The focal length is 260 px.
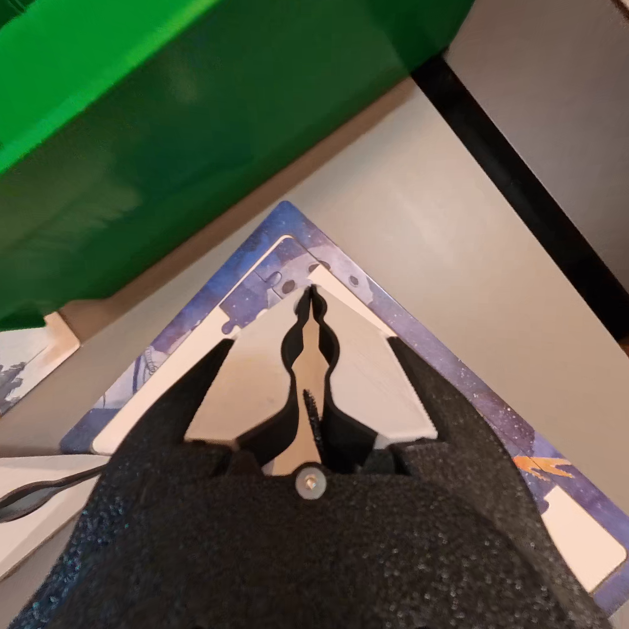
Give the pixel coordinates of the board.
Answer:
(425, 343)

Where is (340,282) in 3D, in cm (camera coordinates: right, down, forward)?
(1.6, -2.0, 16.1)

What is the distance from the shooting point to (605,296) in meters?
0.154

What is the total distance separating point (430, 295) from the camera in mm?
158

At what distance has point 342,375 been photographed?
80 millimetres

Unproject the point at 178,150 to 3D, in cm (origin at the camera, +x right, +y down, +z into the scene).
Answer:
(-5.0, -6.1, 9.7)

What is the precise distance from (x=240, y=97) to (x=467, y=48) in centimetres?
15.5

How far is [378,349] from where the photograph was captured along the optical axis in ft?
0.295

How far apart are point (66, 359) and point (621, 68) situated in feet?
1.237

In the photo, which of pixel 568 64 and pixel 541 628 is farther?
pixel 568 64

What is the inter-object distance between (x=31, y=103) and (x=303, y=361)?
0.241 m

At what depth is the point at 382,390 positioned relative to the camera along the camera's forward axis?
0.248 ft

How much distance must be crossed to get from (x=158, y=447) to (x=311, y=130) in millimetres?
159

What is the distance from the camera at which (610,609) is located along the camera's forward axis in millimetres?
150

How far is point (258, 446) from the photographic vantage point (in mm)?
67

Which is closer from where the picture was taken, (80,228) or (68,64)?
(80,228)

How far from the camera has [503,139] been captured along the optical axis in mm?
156

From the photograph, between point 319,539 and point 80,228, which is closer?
point 319,539
